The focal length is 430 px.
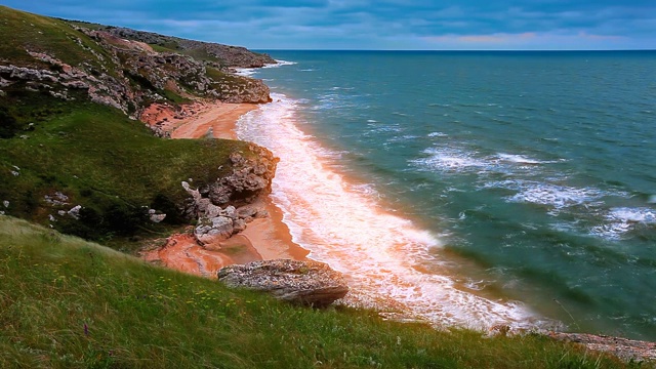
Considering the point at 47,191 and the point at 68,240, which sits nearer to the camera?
the point at 68,240

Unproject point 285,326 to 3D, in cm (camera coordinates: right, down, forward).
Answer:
(-101, 336, 1019)

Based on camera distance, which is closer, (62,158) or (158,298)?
(158,298)

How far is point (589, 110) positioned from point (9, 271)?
85.3 m

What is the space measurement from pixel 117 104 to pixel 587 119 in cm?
6600

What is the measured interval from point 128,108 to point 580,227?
168 feet

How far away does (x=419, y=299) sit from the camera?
72.8ft

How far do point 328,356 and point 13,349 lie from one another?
5017 mm

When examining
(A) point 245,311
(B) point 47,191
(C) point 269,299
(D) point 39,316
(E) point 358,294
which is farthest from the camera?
(B) point 47,191

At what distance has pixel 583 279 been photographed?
2388cm

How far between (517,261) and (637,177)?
72.7 feet

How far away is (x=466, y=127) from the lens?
65.1m

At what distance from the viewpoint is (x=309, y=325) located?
10.7m

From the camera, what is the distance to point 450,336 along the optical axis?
1390 cm

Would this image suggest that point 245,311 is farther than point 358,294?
No

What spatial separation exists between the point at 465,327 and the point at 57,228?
2250cm

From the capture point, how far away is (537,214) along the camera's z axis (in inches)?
1273

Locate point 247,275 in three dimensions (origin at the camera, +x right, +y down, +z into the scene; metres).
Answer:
(-3.38, 3.81, 18.09)

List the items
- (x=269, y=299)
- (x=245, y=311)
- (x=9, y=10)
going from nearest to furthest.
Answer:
(x=245, y=311), (x=269, y=299), (x=9, y=10)

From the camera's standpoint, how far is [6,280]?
9297 mm

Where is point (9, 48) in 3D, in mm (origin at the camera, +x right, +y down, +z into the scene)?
(-32916, -14046, 44562)

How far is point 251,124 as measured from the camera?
70375mm

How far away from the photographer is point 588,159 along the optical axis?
150ft
